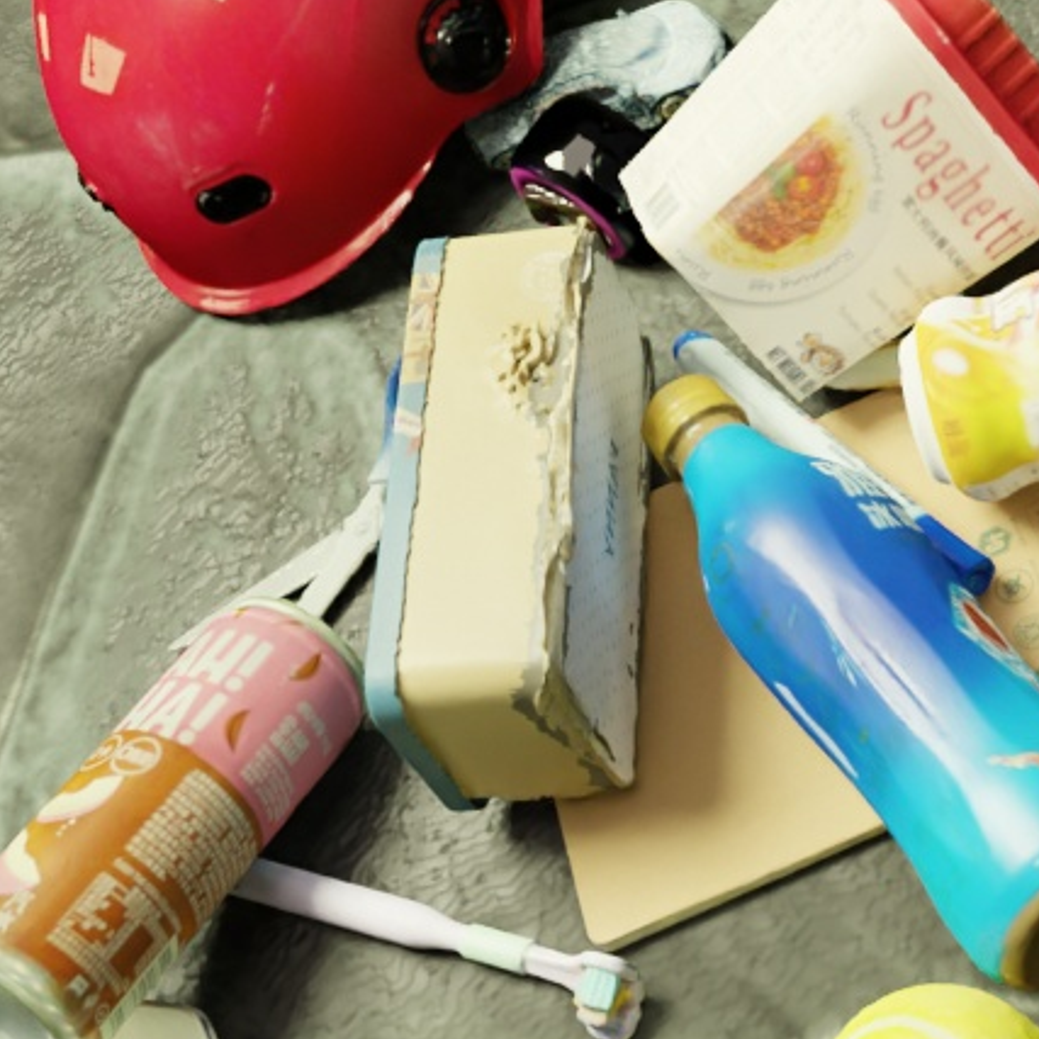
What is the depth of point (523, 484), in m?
0.646
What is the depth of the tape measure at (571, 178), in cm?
78.1
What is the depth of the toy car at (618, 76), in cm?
82.8
